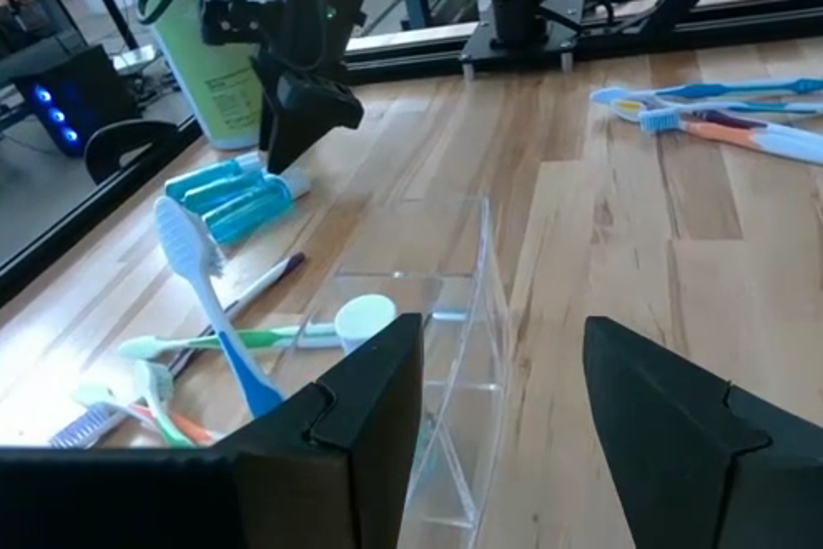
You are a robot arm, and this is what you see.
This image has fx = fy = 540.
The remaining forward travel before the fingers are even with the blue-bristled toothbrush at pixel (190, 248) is 0.090 metres.
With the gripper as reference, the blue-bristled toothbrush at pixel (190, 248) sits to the left.
